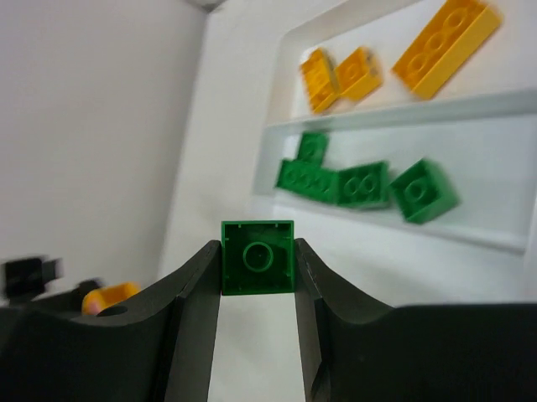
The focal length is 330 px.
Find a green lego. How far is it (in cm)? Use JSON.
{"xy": [258, 247], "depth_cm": 13.9}
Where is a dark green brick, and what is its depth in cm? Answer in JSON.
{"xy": [364, 183], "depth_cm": 25.2}
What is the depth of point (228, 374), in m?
0.422
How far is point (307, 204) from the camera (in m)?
0.337
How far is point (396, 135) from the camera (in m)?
0.259
